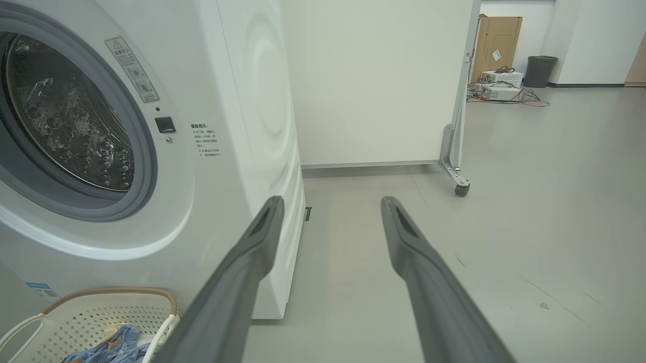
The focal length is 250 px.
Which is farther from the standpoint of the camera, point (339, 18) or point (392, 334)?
point (339, 18)

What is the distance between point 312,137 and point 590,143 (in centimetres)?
151.9

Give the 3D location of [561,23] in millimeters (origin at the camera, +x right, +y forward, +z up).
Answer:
(2205, 2158, 1596)

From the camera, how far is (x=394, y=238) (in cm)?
10.0

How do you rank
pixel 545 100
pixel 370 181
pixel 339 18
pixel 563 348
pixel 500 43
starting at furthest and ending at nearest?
1. pixel 500 43
2. pixel 545 100
3. pixel 370 181
4. pixel 339 18
5. pixel 563 348

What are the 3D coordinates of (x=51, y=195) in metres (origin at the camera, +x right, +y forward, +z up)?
(-0.492, 0.435, 0.002)

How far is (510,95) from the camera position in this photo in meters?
2.126

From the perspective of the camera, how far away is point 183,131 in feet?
1.077

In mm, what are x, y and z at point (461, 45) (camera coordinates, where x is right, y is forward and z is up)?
(469, 831, 513)

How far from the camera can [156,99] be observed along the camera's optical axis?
32.4 cm

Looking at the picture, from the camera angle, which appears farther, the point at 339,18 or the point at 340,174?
the point at 340,174

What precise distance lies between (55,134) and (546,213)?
1.404 meters

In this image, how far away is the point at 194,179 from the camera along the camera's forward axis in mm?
365

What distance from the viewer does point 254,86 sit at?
0.420 metres

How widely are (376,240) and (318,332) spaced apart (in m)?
0.344

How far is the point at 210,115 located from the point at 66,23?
0.190 metres

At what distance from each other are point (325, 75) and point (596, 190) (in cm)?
115.1

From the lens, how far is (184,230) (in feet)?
1.373

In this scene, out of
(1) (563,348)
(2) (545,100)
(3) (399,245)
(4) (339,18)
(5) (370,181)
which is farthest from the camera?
(2) (545,100)

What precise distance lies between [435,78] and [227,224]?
87.8 cm

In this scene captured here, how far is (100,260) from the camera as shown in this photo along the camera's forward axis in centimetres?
47.1

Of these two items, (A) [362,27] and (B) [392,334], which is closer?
(B) [392,334]

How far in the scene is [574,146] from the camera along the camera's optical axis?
50.19 inches
